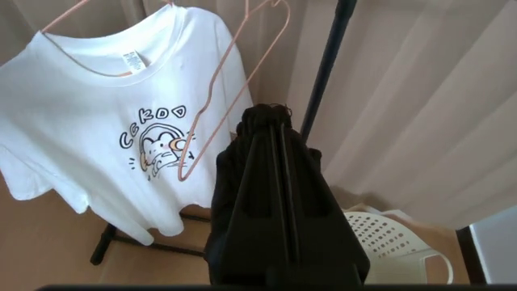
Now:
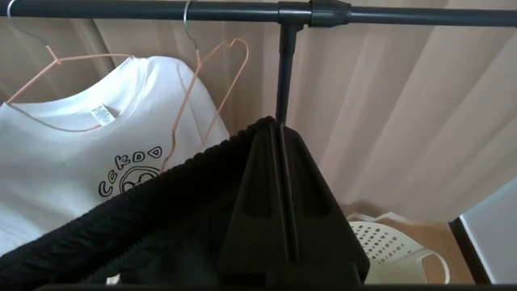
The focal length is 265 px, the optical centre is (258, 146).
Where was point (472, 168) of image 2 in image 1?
[496, 176]
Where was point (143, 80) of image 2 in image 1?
[178, 31]
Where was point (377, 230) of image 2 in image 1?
[384, 224]
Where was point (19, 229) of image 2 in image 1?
[42, 166]
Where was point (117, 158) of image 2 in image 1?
[141, 110]
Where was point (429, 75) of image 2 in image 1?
[475, 70]
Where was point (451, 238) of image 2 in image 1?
[456, 245]
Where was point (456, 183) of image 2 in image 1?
[473, 190]
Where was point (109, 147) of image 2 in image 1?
[135, 98]
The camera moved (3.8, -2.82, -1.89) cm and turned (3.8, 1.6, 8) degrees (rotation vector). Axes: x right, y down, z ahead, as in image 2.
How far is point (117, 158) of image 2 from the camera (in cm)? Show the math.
Same point in image 1: (141, 110)
Lens distortion: small
Without the rotation = (141, 110) rotated by (-3.8, -1.6, -8) degrees = (130, 145)
Disparity in x = 130 - 117 = 13 px
Pixels from centre = 130 - 258 = -128 px
Depth = (focal length * move right - pixels from centre * move ahead) / disparity = (265 * 3.8 - (-128) * (-1.89)) / 13 = (1007 - 241.92) / 13 = 765.08 / 13 = 58.9 cm
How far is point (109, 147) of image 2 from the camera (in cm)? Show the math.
Same point in image 1: (135, 98)
Lens distortion: small
Without the rotation = (135, 98) rotated by (-3.8, -1.6, -8) degrees = (123, 134)
Disparity in x = 123 - 109 = 14 px
Pixels from centre = 123 - 258 = -135 px
Depth = (focal length * move right - pixels from centre * move ahead) / disparity = (265 * 3.8 - (-135) * (-1.89)) / 14 = (1007 - 255.15) / 14 = 751.85 / 14 = 53.7 cm
